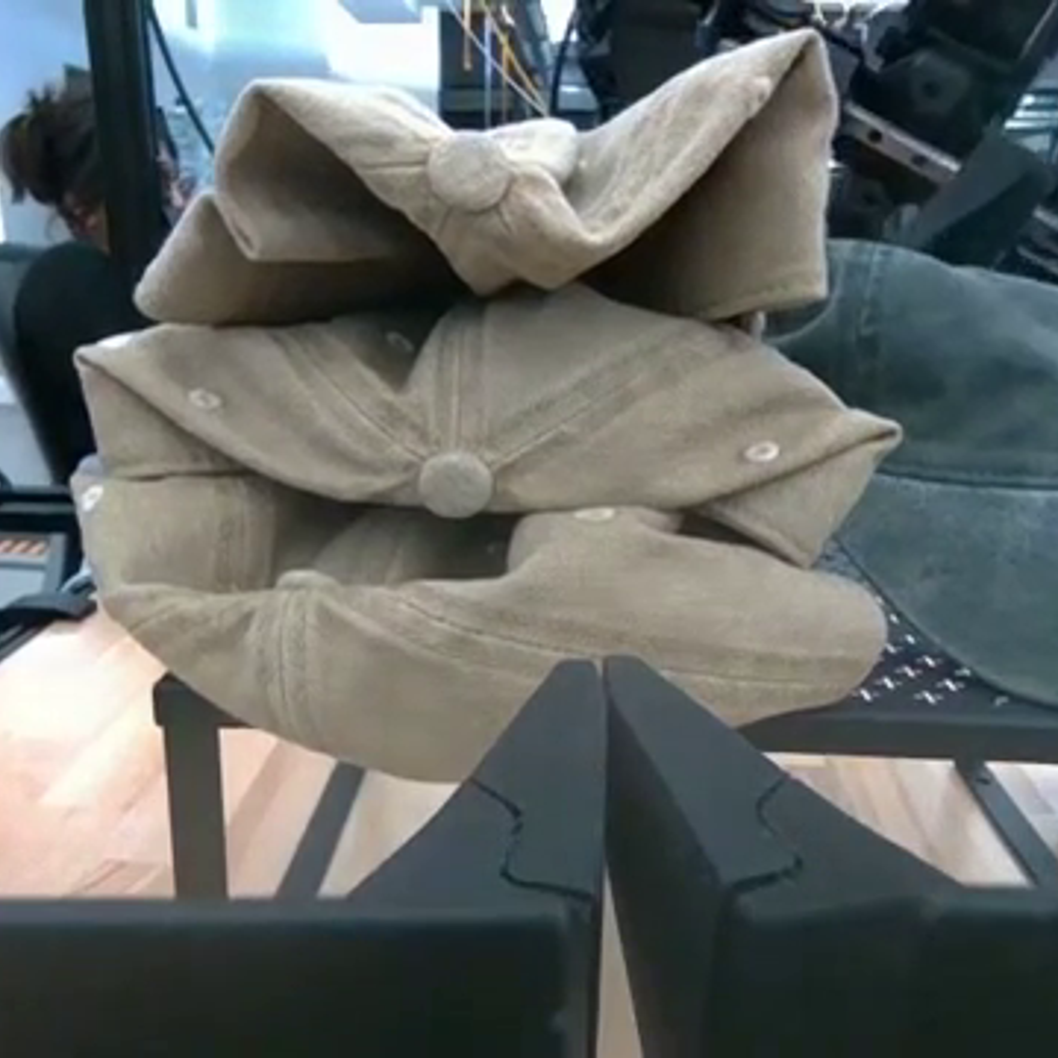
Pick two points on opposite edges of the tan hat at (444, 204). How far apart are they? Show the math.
Real size ≈ 13.9 cm
Edges: (177, 230), (823, 169)
Size in pixels = sqrt((823 - 177)^2 + (230 - 169)^2) = 649 px
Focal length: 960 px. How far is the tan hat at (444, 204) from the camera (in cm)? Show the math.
Depth = focal length * real size / size in pixels = 960 * 13.9 / 649 = 20.6 cm
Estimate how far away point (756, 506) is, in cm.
20.0
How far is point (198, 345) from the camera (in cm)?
21.6
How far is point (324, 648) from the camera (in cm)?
19.2
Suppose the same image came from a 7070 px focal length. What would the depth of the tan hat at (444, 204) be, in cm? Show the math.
Depth = focal length * real size / size in pixels = 7070 * 13.9 / 649 = 151.4 cm
